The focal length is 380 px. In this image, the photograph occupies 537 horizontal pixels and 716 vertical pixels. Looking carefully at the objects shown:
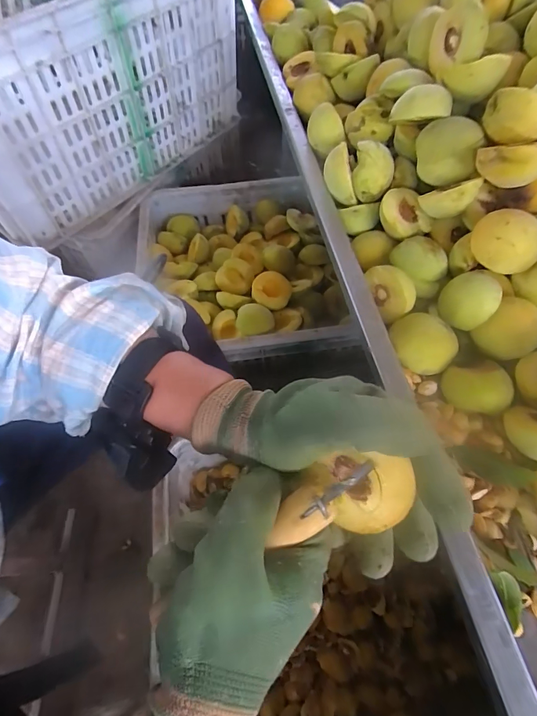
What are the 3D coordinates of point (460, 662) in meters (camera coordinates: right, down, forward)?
(0.234, 0.371, 0.459)

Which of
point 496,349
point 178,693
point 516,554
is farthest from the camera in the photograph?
point 496,349

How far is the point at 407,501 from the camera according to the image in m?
0.202

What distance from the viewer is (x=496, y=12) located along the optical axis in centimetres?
38.1

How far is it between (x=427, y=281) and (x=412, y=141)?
15.8 centimetres

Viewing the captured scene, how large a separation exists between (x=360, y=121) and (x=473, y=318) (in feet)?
0.804

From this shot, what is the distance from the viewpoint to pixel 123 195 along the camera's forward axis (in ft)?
2.204

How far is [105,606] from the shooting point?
65.6 cm

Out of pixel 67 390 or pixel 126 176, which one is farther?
pixel 126 176

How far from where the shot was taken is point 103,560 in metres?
0.651

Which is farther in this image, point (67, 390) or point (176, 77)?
point (176, 77)

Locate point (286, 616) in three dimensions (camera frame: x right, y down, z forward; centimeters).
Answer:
(0.8, 11.8, 17.3)

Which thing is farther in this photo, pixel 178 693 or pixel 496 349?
pixel 496 349

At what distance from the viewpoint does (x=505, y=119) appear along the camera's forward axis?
0.323 metres

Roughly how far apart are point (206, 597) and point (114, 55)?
0.652m

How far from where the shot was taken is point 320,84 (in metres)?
0.484

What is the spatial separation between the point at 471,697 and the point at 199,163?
3.210 feet

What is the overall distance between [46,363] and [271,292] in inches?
14.47

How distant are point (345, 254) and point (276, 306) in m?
0.203

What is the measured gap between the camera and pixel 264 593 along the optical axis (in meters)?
0.171

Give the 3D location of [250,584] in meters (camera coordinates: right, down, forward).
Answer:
(-0.008, 0.103, 0.171)

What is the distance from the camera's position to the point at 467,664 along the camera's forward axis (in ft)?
1.504

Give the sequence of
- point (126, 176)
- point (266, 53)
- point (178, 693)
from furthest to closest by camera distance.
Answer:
1. point (126, 176)
2. point (266, 53)
3. point (178, 693)
